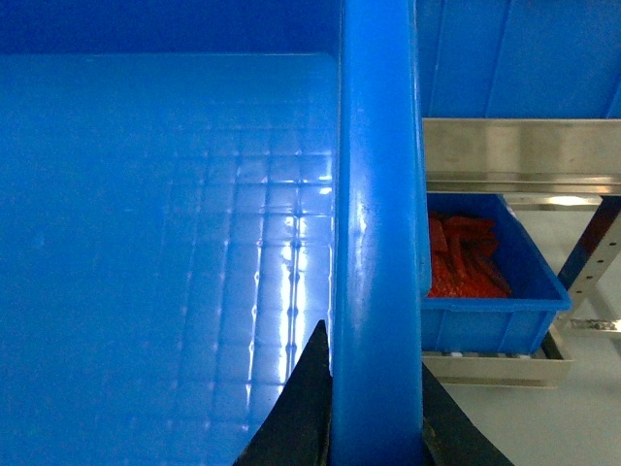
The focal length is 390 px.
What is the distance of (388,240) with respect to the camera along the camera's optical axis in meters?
0.07

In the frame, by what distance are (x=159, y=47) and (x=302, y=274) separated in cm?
21.0

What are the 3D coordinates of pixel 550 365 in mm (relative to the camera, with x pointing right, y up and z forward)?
(545, -292, 904)

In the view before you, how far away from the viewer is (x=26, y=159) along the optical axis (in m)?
0.27

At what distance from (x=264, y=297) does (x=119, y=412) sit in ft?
0.34

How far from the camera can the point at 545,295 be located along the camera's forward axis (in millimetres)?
841

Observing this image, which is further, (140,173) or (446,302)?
(446,302)

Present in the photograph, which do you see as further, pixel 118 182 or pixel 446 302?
pixel 446 302

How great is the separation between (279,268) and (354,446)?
17.6 cm

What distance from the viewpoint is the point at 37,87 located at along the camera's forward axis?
29.3 cm

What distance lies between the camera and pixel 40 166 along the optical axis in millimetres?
272

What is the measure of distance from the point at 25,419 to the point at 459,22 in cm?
50.8

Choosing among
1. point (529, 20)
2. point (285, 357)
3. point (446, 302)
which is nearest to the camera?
point (285, 357)

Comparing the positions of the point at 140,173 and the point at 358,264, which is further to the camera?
the point at 140,173

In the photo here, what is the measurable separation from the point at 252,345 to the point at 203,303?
4.3cm

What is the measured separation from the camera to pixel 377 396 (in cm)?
6.7

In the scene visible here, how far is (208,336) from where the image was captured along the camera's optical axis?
0.759 feet

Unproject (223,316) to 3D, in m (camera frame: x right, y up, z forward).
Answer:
(-0.057, -0.046, 0.233)

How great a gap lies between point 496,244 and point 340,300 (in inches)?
41.08

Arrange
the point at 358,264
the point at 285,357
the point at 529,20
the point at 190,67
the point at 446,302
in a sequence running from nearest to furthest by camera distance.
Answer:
the point at 358,264
the point at 285,357
the point at 190,67
the point at 529,20
the point at 446,302

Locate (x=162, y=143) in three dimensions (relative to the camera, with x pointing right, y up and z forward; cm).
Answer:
(-10.9, 6.9, 27.3)

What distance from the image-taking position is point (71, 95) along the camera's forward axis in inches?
11.42

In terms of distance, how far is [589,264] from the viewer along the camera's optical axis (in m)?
0.83
